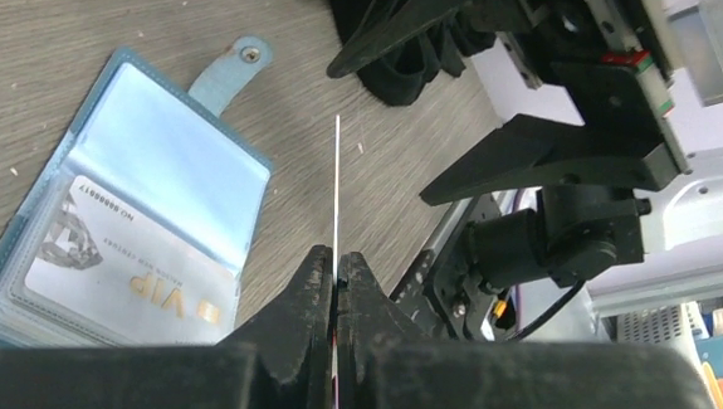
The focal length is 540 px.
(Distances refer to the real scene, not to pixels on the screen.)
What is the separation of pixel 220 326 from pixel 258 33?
20.2 cm

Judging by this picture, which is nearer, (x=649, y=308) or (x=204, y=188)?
(x=204, y=188)

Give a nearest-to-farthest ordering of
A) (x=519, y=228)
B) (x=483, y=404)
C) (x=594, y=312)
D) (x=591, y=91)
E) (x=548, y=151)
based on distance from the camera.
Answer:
(x=483, y=404), (x=591, y=91), (x=548, y=151), (x=519, y=228), (x=594, y=312)

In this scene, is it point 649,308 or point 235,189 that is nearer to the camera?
point 235,189

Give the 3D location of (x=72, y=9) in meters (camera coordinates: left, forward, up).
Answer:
(0.133, 0.242, 0.090)

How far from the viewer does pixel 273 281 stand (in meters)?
0.296

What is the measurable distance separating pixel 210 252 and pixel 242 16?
0.168 metres

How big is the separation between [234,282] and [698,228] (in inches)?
13.03

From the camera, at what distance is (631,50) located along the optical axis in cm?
22.1

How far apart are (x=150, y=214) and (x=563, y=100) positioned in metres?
0.614

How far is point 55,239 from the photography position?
18.9 cm

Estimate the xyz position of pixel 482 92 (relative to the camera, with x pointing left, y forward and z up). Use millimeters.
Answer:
(-154, 699, 143)

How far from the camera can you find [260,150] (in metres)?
0.320

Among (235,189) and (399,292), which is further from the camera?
(399,292)

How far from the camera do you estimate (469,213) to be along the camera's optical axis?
517mm

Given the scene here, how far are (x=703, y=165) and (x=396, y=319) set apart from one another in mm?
386

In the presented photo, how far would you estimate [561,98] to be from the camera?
715 millimetres

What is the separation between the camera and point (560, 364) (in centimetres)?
3.4

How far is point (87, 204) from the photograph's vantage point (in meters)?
0.206

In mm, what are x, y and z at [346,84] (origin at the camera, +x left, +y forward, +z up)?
(12, 424, 94)

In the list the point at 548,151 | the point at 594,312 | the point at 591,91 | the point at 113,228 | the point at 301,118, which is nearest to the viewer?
the point at 113,228

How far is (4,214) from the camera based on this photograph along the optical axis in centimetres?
19.4

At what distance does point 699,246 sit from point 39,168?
76.7 cm
